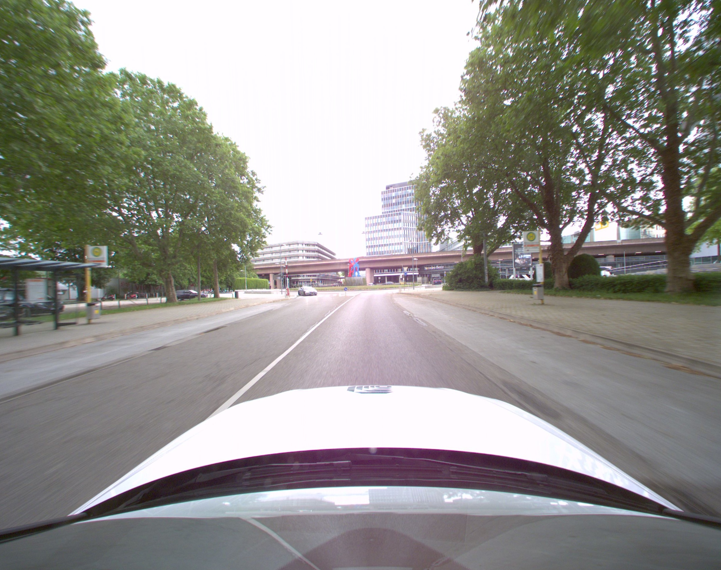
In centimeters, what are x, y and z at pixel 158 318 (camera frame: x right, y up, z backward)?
(-1012, -167, -1390)

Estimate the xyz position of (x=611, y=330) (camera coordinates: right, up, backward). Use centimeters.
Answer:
(587, -106, -625)

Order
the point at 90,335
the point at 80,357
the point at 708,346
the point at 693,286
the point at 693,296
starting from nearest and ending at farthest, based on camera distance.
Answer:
the point at 708,346, the point at 80,357, the point at 90,335, the point at 693,296, the point at 693,286

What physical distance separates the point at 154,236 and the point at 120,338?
17769mm

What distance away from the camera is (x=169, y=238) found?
23.2 metres

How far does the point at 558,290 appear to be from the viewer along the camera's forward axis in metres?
18.8

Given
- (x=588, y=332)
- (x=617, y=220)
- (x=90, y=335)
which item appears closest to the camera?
(x=588, y=332)

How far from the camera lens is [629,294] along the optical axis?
14240 mm

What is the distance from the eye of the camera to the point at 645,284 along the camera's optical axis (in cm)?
1405

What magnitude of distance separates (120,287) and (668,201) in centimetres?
6545

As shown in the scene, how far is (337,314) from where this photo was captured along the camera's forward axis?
1392cm

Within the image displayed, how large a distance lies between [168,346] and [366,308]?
10575mm

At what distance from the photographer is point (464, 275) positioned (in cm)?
3287

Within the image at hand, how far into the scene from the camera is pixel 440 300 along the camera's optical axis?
19.6m

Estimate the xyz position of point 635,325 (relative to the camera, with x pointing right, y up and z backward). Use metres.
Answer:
(6.86, -0.98, -6.64)

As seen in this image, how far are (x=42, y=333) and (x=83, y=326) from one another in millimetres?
1945

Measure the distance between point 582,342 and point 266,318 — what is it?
1276 cm

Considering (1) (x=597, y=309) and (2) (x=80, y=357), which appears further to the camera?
(1) (x=597, y=309)

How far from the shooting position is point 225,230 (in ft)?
90.4

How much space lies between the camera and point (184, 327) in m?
11.9

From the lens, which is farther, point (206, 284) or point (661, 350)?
point (206, 284)

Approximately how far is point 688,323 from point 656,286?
992 centimetres

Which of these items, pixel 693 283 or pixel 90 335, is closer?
pixel 90 335
